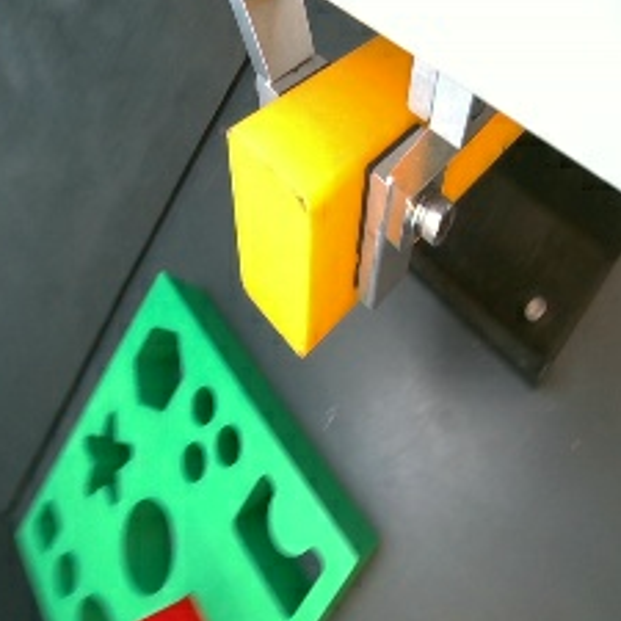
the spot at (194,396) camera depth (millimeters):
326
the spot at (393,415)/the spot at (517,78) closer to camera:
spot at (517,78)
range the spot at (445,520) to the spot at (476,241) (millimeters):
144
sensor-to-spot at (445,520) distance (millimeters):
286
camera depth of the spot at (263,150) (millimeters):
113
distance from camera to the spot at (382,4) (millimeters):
84
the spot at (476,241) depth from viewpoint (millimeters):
299
